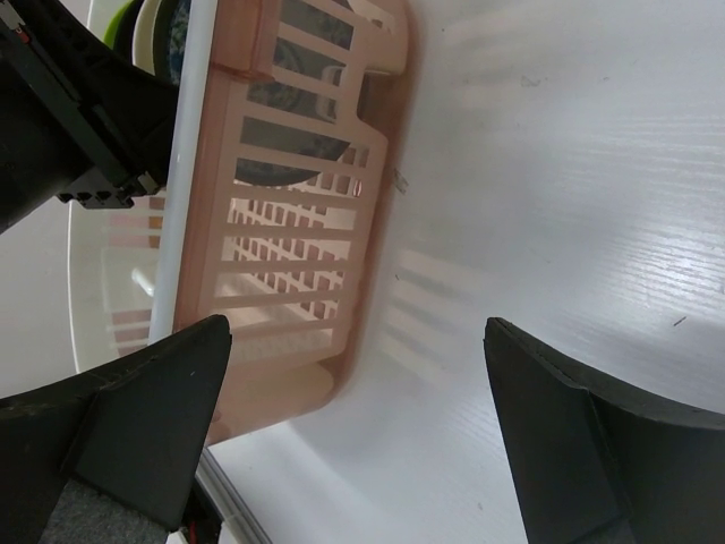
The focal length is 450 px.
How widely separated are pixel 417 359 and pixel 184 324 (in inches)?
6.23

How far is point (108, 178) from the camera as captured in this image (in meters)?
0.21

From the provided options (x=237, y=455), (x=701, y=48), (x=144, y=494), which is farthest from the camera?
(x=237, y=455)

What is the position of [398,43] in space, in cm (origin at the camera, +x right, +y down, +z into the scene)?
(1.7, -15.3, 30.0)

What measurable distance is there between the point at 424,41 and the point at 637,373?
0.26 m

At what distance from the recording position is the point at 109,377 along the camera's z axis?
0.295 ft

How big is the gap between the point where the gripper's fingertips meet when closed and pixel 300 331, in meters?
0.16

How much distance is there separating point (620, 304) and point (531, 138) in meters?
0.10

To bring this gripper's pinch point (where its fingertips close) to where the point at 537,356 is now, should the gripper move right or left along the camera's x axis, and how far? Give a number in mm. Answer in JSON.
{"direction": "right", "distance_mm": 44}

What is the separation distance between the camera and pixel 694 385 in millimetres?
193

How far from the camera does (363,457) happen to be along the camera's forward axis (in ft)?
1.17

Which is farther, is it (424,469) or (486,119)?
(424,469)

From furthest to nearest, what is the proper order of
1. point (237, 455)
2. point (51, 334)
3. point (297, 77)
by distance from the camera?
point (51, 334) > point (237, 455) > point (297, 77)

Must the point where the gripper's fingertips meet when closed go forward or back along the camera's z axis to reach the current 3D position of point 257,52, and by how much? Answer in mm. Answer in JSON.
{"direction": "forward", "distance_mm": 54}

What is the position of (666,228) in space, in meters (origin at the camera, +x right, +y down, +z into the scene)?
(0.135, -0.019, 0.203)

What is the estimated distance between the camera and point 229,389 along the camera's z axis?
26.8 centimetres

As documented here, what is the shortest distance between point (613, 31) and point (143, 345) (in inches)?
18.22

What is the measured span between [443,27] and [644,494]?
315 millimetres

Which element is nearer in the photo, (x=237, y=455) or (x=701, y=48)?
(x=701, y=48)

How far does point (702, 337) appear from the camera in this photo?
191mm

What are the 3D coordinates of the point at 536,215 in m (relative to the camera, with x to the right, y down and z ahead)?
(0.093, -0.030, 0.251)

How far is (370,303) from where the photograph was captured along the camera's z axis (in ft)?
1.16

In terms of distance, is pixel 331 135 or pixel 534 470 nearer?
pixel 534 470

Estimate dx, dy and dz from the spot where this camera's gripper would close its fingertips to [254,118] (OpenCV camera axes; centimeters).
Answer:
(-5.6, -9.7, 8.2)

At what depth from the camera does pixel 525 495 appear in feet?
0.36

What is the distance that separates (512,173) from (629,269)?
0.281 feet

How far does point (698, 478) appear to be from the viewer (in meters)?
0.05
